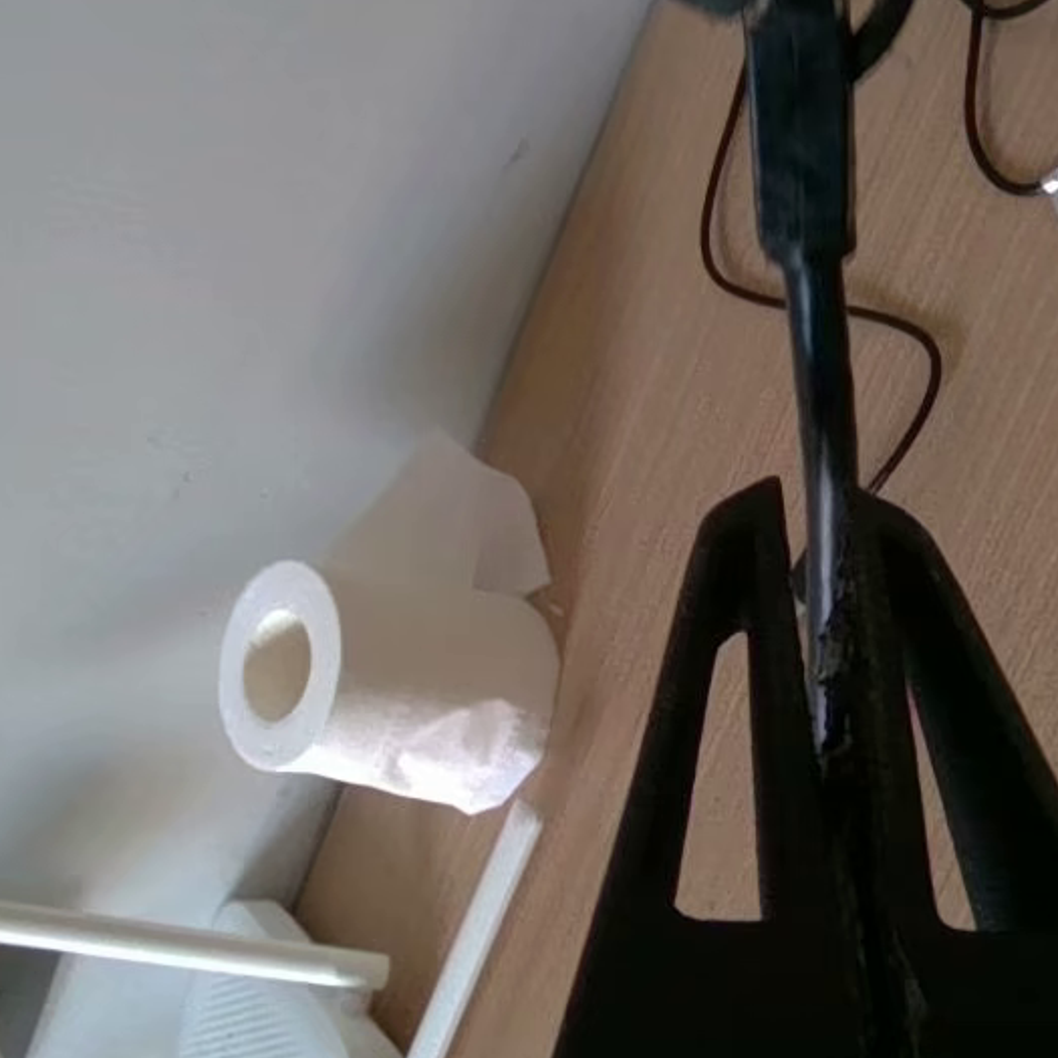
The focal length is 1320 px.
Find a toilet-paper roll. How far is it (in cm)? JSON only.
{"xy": [385, 645], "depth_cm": 44.4}
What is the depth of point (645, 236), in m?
0.500
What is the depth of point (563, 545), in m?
0.507
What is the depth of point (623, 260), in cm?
50.7
